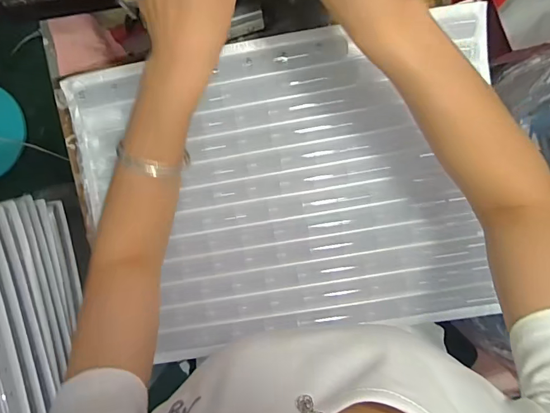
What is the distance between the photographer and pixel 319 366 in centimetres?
25.9

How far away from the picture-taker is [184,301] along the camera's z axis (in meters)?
0.46

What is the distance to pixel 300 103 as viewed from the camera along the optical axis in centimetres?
45.4

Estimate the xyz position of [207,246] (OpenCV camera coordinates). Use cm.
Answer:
(-7.9, 4.6, 46.6)

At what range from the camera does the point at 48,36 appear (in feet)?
1.83

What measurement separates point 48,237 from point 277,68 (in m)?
0.58

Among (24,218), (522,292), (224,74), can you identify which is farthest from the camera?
(24,218)

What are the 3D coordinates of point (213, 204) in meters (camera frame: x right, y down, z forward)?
(-0.071, -0.002, 0.461)

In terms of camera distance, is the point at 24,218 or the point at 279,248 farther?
the point at 24,218

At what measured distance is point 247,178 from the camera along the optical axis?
45.4 cm

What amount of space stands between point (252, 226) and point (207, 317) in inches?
4.61

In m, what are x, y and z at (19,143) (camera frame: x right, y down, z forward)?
(-0.722, -0.176, 1.124)

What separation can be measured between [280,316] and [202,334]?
9.2 cm

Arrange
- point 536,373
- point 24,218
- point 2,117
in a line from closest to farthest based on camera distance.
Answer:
point 536,373
point 24,218
point 2,117

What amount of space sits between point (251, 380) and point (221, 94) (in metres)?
0.30

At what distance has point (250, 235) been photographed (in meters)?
0.46

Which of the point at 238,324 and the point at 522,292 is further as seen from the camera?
the point at 238,324

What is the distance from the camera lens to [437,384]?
0.24 meters

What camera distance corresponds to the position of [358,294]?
465 mm

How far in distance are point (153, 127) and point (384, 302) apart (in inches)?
12.27

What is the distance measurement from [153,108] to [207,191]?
0.539ft

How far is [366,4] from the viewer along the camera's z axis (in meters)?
0.28

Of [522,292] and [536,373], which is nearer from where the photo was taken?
[536,373]
